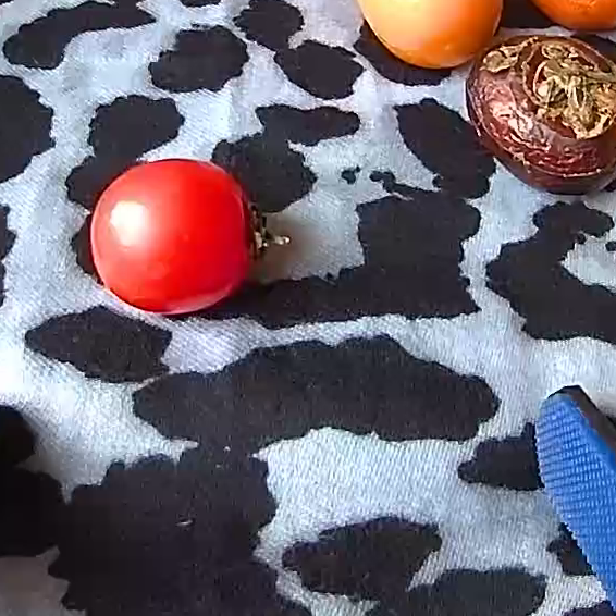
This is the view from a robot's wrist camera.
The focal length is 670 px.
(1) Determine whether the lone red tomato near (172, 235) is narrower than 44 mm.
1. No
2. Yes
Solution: 2
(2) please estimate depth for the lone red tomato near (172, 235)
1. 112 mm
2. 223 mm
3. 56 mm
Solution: 1
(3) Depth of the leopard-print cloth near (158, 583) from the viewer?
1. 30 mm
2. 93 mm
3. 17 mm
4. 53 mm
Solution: 2
